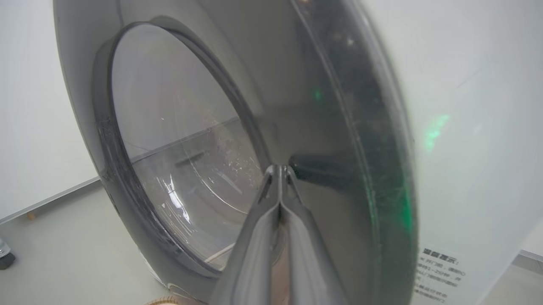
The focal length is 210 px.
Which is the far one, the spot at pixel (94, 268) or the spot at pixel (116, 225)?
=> the spot at pixel (116, 225)
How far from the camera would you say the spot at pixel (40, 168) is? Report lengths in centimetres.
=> 70.0 cm
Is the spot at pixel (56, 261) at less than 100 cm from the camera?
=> yes
